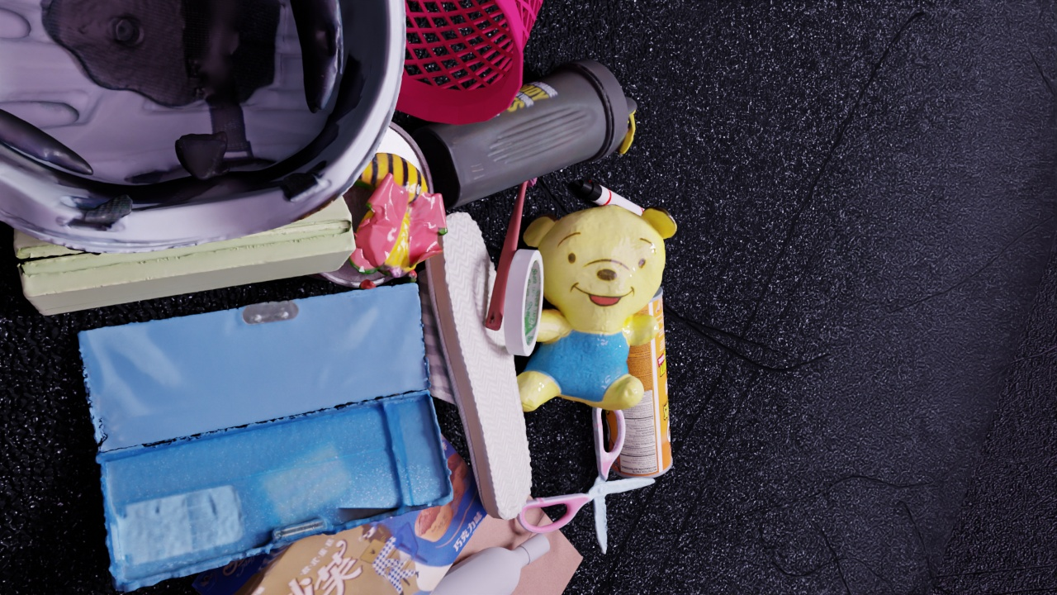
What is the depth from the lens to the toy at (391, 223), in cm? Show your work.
Edge pixels: (394, 153), (394, 277)
Actual span across the view ~ 9.2 cm
Apparent span = 277 - 153 = 124 px
Focal length ~ 760 px
Distance = focal length * actual span / apparent span = 760 * 9.2 / 124 = 56.4 cm
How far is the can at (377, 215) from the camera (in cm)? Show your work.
Edge pixels: (400, 127), (348, 287)
Actual span across the view ~ 13.0 cm
Apparent span = sqrt((400 - 348)**2 + (287 - 127)**2) = 168 px
Distance = focal length * actual span / apparent span = 760 * 13.0 / 168 = 58.8 cm
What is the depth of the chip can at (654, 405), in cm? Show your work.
Edge pixels: (658, 290), (658, 475)
Actual span across the view ~ 21.2 cm
Apparent span = 475 - 290 = 185 px
Distance = focal length * actual span / apparent span = 760 * 21.2 / 185 = 87.1 cm
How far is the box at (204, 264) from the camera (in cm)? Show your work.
Edge pixels: (19, 274), (354, 240)
Actual span across the view ~ 20.9 cm
Apparent span = sqrt((354 - 19)**2 + (274 - 240)**2) = 337 px
Distance = focal length * actual span / apparent span = 760 * 20.9 / 337 = 47.1 cm
